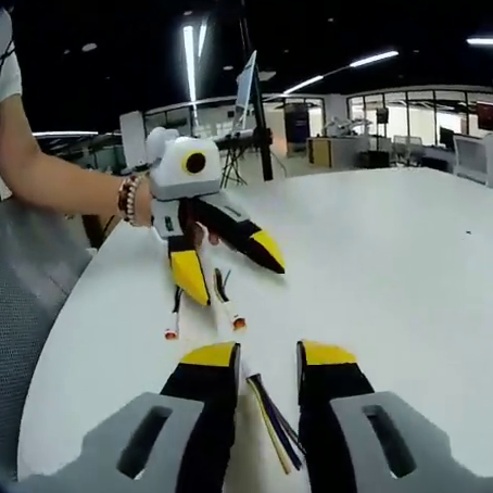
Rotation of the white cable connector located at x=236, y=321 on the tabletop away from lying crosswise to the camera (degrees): 77
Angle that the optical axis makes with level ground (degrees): 27
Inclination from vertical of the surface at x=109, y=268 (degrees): 90
